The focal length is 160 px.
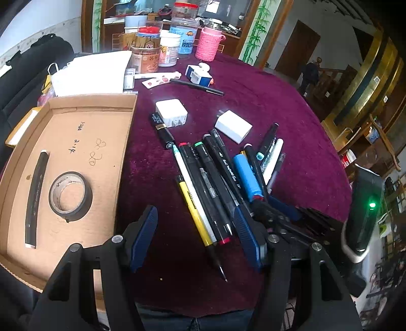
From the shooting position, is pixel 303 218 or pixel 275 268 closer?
pixel 275 268

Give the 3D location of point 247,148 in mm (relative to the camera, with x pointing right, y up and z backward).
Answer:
(84, 31, -245)

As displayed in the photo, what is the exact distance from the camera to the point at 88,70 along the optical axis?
0.768 feet

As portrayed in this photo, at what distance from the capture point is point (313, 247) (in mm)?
59

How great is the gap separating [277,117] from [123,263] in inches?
18.06

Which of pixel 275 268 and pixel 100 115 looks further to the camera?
pixel 100 115

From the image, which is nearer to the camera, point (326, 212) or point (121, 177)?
point (121, 177)

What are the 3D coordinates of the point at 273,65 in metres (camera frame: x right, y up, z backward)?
(2.255, 2.961, -3.408)

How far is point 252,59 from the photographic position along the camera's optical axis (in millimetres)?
1153

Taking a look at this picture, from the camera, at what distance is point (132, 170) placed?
199 mm

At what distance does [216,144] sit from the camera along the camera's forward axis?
0.790 ft

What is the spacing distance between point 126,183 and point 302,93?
364.5 cm

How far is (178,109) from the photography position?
25.6 cm

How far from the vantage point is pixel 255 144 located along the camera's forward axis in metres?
0.29

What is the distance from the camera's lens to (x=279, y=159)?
0.891ft

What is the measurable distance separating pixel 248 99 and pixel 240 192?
1.025ft

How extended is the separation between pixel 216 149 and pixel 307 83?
3.45 m
